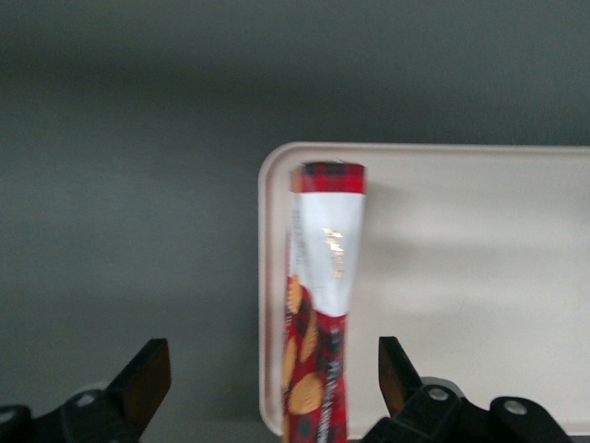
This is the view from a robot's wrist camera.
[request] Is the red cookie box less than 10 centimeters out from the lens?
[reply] no
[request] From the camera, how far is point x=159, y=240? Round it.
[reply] roughly 31 centimeters
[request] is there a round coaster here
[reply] no
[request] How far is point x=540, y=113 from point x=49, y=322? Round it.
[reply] roughly 47 centimeters
